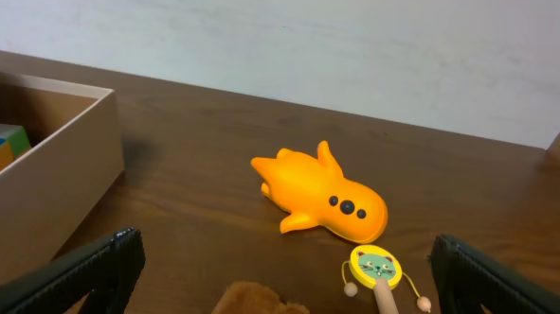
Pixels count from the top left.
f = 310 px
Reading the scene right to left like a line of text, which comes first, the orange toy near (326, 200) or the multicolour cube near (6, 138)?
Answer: The orange toy.
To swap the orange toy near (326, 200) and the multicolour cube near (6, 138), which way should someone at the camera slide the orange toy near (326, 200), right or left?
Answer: Left.
